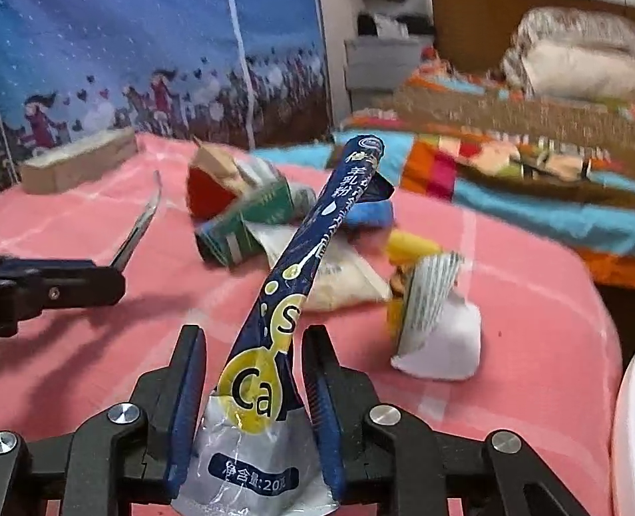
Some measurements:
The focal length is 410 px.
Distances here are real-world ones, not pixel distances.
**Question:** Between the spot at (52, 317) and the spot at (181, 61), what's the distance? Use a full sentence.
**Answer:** The distance separating the spot at (52, 317) and the spot at (181, 61) is roughly 98.7 centimetres.

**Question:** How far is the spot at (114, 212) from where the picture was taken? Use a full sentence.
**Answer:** Looking through the camera, the spot at (114, 212) is about 29.3 centimetres away.

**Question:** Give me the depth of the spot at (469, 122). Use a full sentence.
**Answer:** Measured from the camera, the spot at (469, 122) is 103.0 centimetres away.

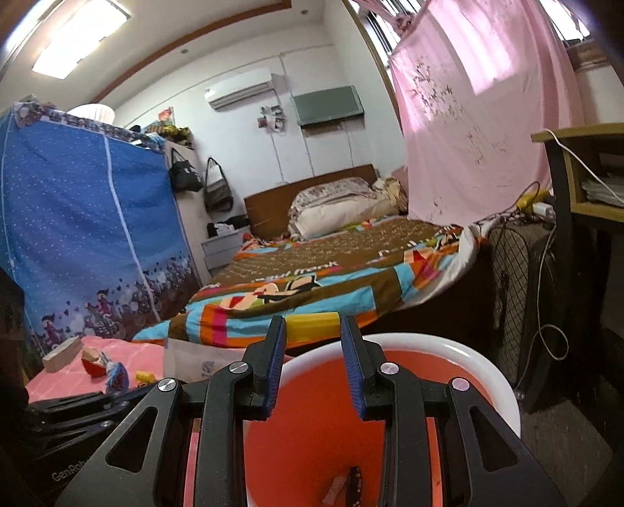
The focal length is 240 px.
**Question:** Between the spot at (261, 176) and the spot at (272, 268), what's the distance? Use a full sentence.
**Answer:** The distance separating the spot at (261, 176) and the spot at (272, 268) is roughly 156.0 centimetres.

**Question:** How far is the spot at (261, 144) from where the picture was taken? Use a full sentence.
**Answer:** Looking through the camera, the spot at (261, 144) is about 237.7 centimetres away.

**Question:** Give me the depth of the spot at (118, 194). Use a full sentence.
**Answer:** Measured from the camera, the spot at (118, 194) is 104.6 centimetres away.

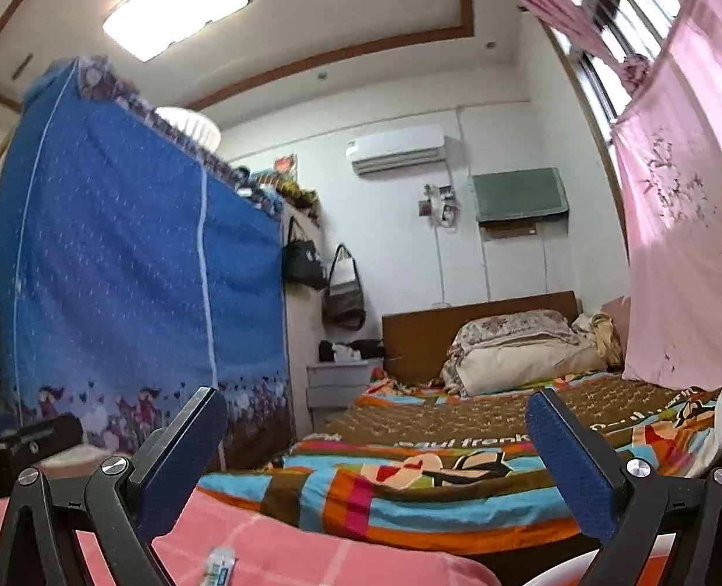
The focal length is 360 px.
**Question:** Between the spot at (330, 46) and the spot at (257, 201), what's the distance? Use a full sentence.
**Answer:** The distance separating the spot at (330, 46) and the spot at (257, 201) is roughly 183.0 centimetres.

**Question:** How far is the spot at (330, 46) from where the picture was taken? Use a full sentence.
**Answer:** Looking through the camera, the spot at (330, 46) is about 259.3 centimetres away.

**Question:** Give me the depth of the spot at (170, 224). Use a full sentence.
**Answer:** Measured from the camera, the spot at (170, 224) is 116.6 centimetres away.

